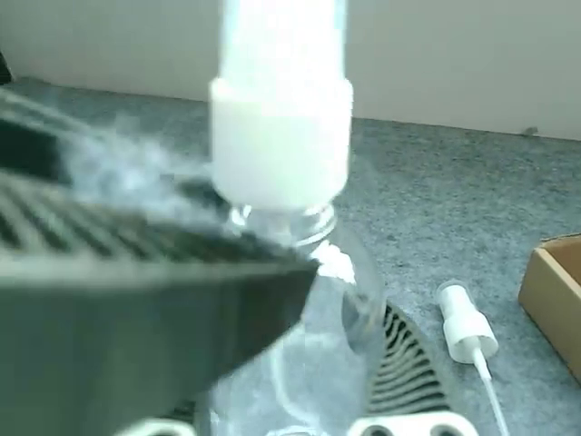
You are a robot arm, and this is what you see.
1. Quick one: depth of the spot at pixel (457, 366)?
approximately 21cm
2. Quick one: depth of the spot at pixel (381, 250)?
approximately 28cm
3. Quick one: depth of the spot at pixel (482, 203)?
approximately 31cm
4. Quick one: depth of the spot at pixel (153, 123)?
approximately 48cm
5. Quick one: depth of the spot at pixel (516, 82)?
approximately 37cm
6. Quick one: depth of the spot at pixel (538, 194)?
approximately 32cm
